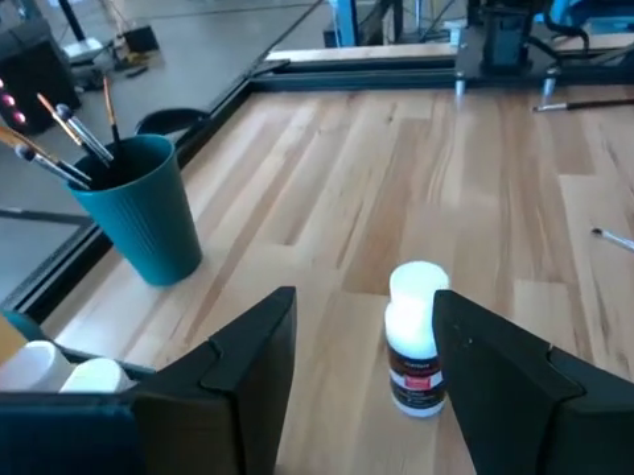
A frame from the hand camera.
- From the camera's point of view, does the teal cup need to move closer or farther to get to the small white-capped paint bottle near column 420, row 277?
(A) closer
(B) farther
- (A) closer
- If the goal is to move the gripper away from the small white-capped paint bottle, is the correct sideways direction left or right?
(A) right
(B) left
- (B) left
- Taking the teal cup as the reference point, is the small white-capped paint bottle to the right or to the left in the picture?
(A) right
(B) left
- (A) right
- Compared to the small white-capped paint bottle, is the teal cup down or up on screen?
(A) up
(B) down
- (A) up
